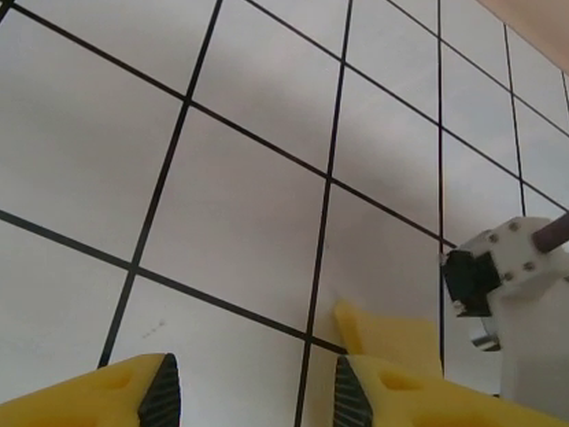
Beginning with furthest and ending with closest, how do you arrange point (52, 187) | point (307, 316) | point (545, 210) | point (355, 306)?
point (545, 210), point (355, 306), point (307, 316), point (52, 187)

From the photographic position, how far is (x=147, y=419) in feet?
0.26

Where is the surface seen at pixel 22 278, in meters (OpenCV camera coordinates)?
(-0.104, 0.026, 0.211)

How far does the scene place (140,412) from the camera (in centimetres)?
7.4

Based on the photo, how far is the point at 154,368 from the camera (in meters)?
0.08

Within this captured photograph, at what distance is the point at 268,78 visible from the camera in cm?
33.3

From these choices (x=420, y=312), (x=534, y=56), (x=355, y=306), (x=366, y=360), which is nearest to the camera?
(x=366, y=360)

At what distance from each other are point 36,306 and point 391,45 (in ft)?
1.09

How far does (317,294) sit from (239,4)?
189 mm

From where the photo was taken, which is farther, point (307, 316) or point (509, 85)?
point (509, 85)

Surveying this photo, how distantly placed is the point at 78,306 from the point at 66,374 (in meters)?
0.03

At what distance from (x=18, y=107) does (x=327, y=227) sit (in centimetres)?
17.6

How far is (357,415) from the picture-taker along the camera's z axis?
0.09 m

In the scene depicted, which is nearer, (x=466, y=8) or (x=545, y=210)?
(x=545, y=210)

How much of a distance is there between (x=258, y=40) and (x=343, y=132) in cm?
8.1

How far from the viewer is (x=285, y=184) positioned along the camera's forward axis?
0.31 meters

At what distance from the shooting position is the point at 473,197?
42.3 cm

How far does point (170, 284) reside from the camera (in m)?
0.25

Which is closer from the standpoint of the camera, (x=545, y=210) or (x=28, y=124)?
(x=28, y=124)

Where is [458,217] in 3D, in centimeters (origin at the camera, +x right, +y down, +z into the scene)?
(12.5, 0.3, 40.1)

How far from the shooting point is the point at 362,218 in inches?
13.38

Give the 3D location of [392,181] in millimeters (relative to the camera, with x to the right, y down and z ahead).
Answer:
(72, -22, 370)
